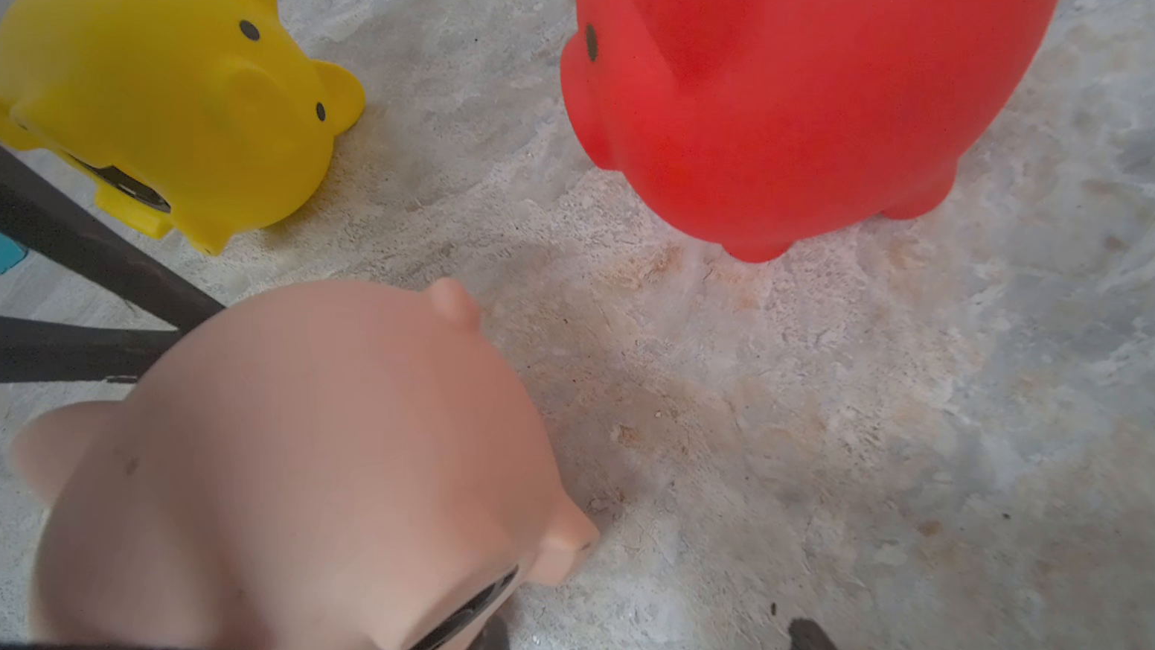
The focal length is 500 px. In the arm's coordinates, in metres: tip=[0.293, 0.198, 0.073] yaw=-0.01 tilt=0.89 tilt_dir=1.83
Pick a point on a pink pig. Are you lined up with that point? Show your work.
Pink pig: at (309, 502)
Spot straight below the gripper: (715, 617)
Error right in the image ≈ -0.063 m
Error up in the image ≈ 0.023 m
Image right, in the arm's axes = (cos(yaw), sin(yaw)) = (cos(-0.01), sin(-0.01)) = (1.000, -0.010)
Image up, in the arm's axes = (-sin(yaw), cos(yaw)) = (0.010, 1.000)
Move = error right × image right + error up × image up = -0.063 × (1.000, -0.010) + 0.023 × (0.010, 1.000) = (-0.063, 0.024) m
Target = tip + move = (0.293, 0.198) + (-0.063, 0.024) = (0.230, 0.222) m
Length of the move = √((-0.063)² + 0.024²) = 0.067 m
Lined up (within 0.02 m)? 0.067 ≥ 0.02, so no
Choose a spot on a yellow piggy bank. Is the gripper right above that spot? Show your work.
Yellow piggy bank: at (151, 74)
Spot straight below the gripper: (715, 617)
Error right in the image ≈ -0.196 m
Error up in the image ≈ 0.177 m
Image right, in the arm's axes = (cos(yaw), sin(yaw)) = (cos(-0.01), sin(-0.01)) = (1.000, -0.010)
Image up, in the arm's axes = (-sin(yaw), cos(yaw)) = (0.010, 1.000)
Move = error right × image right + error up × image up = -0.196 × (1.000, -0.010) + 0.177 × (0.010, 1.000) = (-0.194, 0.179) m
Target = tip + move = (0.293, 0.198) + (-0.194, 0.179) = (0.099, 0.377) m
Length of the move = √((-0.194)² + 0.179²) = 0.264 m
Lined up (within 0.02 m)? 0.264 ≥ 0.02, so no
